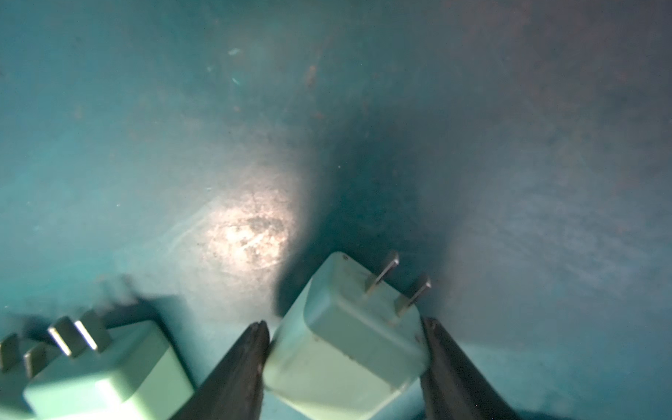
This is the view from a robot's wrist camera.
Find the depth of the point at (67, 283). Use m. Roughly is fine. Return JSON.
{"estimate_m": 0.10}
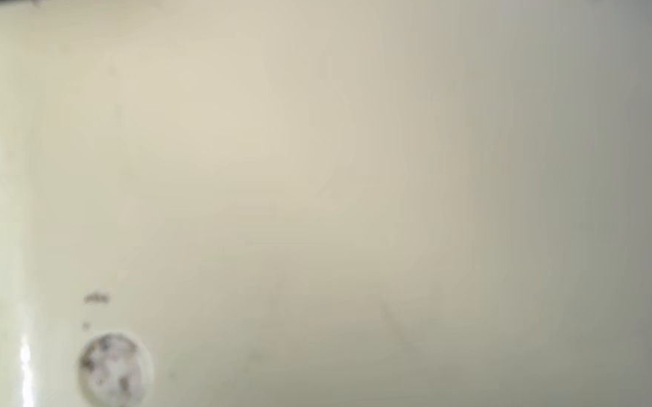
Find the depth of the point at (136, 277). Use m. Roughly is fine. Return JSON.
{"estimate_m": 0.06}
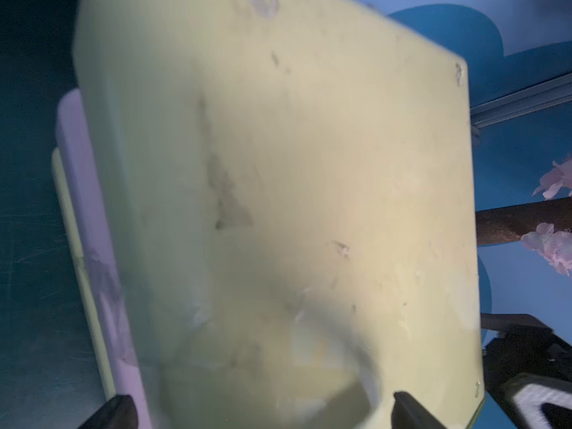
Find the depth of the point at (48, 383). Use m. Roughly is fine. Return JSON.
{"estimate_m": 0.20}
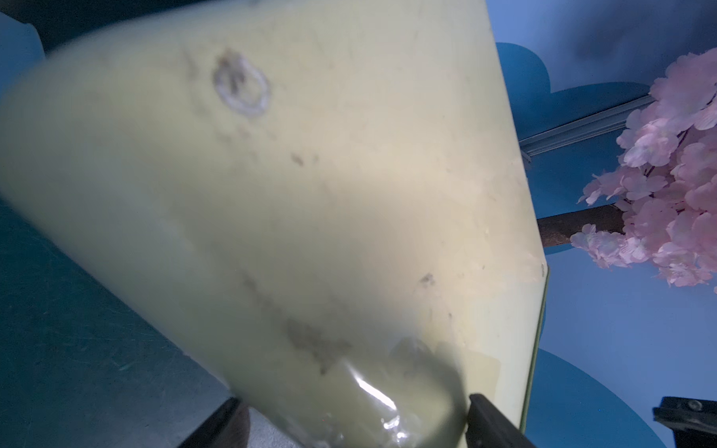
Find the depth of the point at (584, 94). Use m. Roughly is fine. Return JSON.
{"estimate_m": 0.49}
